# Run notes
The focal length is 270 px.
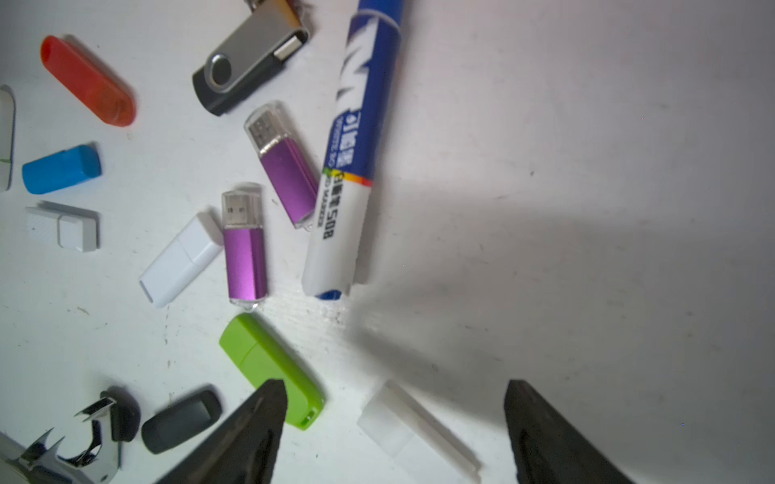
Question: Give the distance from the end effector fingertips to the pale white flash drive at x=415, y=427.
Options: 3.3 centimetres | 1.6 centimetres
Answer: 3.3 centimetres

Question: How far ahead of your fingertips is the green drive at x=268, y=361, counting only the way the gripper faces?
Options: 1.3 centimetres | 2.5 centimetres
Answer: 2.5 centimetres

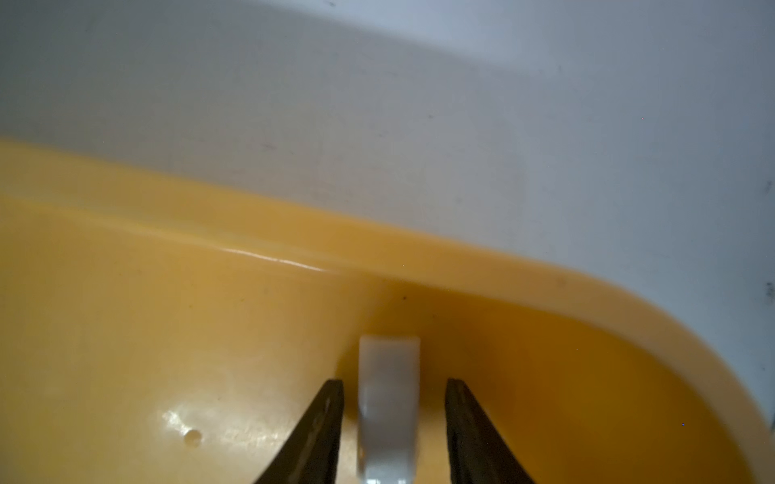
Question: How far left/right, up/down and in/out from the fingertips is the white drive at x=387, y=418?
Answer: 0.0 centimetres left, 0.0 centimetres down and 0.7 centimetres back

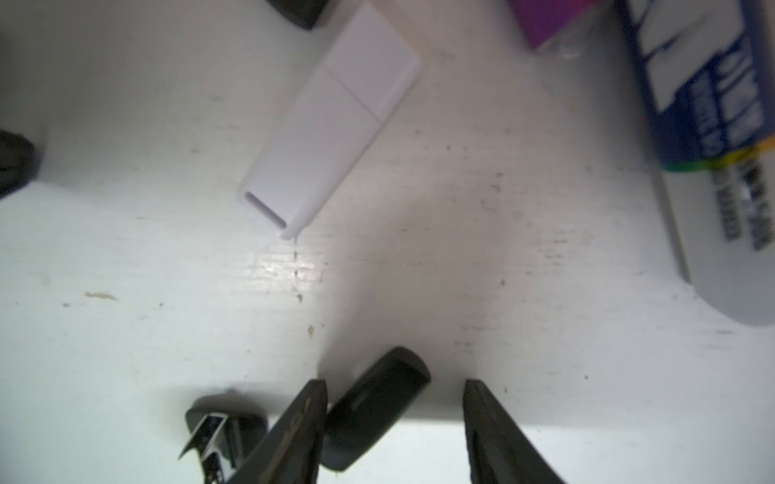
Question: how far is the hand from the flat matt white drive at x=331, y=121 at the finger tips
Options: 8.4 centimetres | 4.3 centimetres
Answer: 8.4 centimetres

